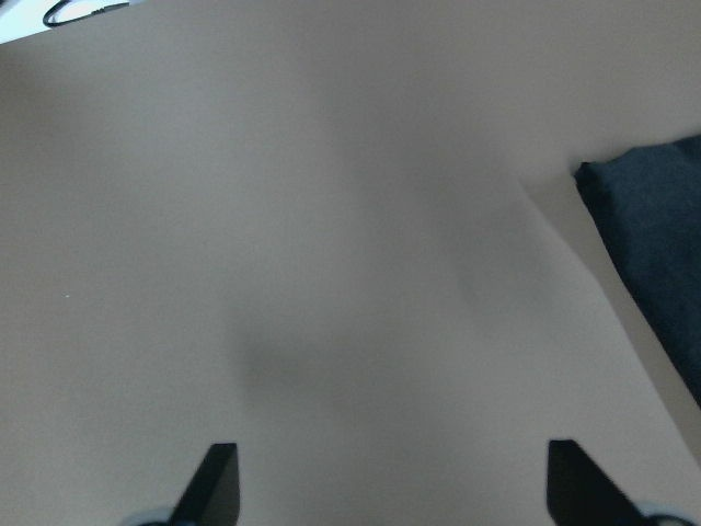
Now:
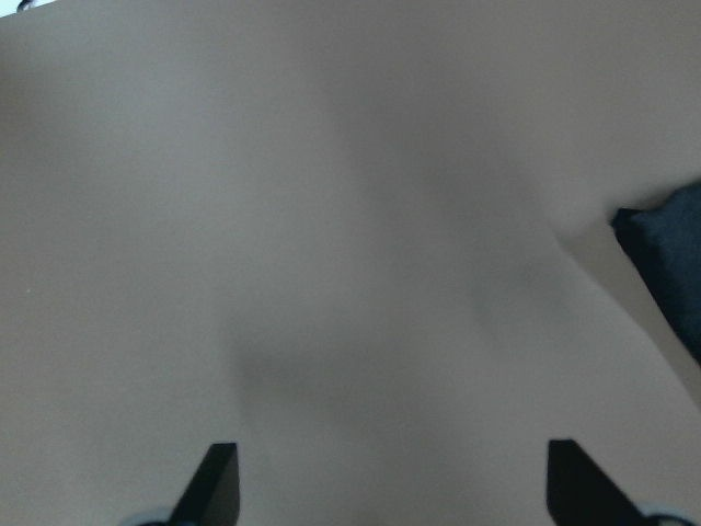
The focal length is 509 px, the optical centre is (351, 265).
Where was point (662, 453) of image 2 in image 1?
[667, 460]
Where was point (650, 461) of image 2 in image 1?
[656, 469]
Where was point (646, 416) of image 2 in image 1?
[653, 426]
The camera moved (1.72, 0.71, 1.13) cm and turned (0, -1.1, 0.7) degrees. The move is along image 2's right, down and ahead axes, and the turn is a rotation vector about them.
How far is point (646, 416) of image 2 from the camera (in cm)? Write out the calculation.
Same point in image 1: (653, 426)
Lens distortion: small
With the camera's turn undone = (653, 426) rotated by (0, 1.1, -0.7) degrees = (668, 424)
Parallax in x = 668 - 646 = 22 px
Pixels from centre = 668 - 351 = 317 px
Depth = (focal length * move right - pixels from centre * move ahead) / parallax = (509 * 1.72 - 317 * 1.13) / 22 = (875.48 - 358.21) / 22 = 517.27 / 22 = 23.5 cm
